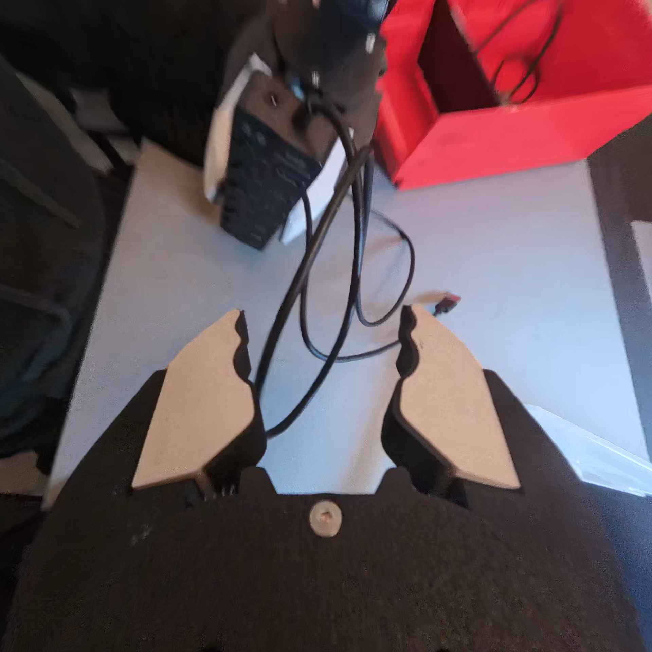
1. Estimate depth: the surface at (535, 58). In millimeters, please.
It's 375 millimeters away.
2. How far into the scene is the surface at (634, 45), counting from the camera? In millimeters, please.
The depth is 298 millimeters.
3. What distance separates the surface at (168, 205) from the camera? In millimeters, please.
About 298 millimeters.
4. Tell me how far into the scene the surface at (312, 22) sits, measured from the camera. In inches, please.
Depth: 6.7 inches.
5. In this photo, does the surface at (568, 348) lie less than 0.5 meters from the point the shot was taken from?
yes
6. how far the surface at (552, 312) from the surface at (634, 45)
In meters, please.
Best guess: 0.301 meters.
